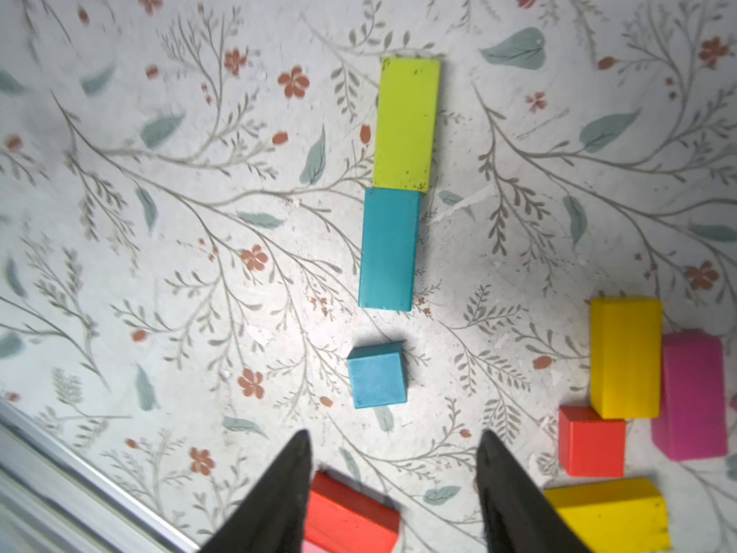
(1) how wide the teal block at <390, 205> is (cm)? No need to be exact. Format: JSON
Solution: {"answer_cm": 3}
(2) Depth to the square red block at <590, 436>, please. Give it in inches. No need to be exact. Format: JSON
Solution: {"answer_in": 7}
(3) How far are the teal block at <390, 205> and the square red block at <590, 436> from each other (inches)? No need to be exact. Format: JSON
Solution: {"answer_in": 6}
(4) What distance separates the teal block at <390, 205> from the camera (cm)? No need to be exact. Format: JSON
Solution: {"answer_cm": 16}
